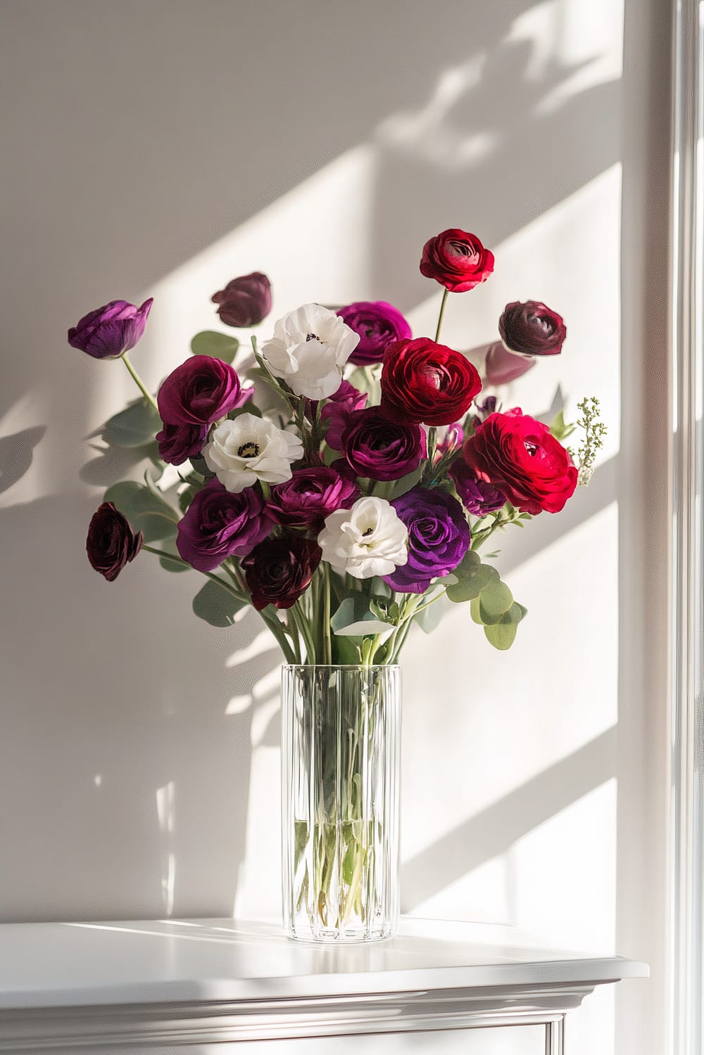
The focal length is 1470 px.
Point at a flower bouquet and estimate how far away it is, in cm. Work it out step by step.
Location: (338, 529)
Endpoints: (333, 936), (338, 308)
Span in pixels = √((338 - 333)² + (936 - 308)²) = 628 px
Physical span ≈ 45.4 cm
Distance from the camera = focal length × physical span / span in pixels = 1470 × 45.4 / 628 = 106.3 cm
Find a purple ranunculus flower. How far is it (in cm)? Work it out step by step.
Location: (429, 538)
Endpoints: (416, 592), (440, 491)
Span in pixels = √((440 - 416)² + (592 - 491)²) = 104 px
Physical span ≈ 7.4 cm
Distance from the camera = focal length × physical span / span in pixels = 1470 × 7.4 / 104 = 104.6 cm
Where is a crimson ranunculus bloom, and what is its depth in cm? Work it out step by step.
Location: (522, 462)
Endpoints: (477, 426), (570, 497)
Span in pixels = √((570 - 477)² + (497 - 426)²) = 117 px
Physical span ≈ 8.3 cm
Distance from the camera = focal length × physical span / span in pixels = 1470 × 8.3 / 117 = 104.3 cm
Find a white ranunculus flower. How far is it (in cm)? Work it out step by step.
Location: (310, 350)
Endpoints: (298, 394), (322, 307)
Span in pixels = √((322 - 298)² + (394 - 307)²) = 90 px
Physical span ≈ 6.4 cm
Distance from the camera = focal length × physical span / span in pixels = 1470 × 6.4 / 90 = 104.5 cm
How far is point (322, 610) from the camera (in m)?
1.086
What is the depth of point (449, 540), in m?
1.035
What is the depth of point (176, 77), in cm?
122.0
